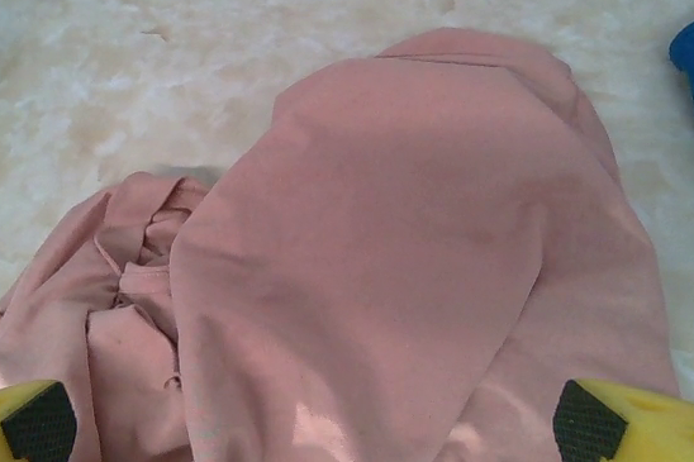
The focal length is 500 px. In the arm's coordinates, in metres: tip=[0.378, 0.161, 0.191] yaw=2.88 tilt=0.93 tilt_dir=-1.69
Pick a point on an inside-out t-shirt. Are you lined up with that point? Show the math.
Inside-out t-shirt: pixel (414, 262)
Going straight down, the gripper lands at: (369, 435)
Error right in the image ≈ 0.024 m
Error up in the image ≈ 0.078 m
Image right, in the arm's axes = (cos(yaw), sin(yaw)) = (cos(2.88), sin(2.88)) = (-0.966, 0.259)
Image up, in the arm's axes = (-sin(yaw), cos(yaw)) = (-0.259, -0.966)
Move = error right × image right + error up × image up = 0.024 × (-0.966, 0.259) + 0.078 × (-0.259, -0.966) = (-0.043, -0.069) m
Target = tip + move = (0.378, 0.161) + (-0.043, -0.069) = (0.335, 0.092) m
Distance to move = √((-0.043)² + (-0.069)²) = 0.081 m
Lined up (within 0.02 m)? 0.081 ≥ 0.02, so no
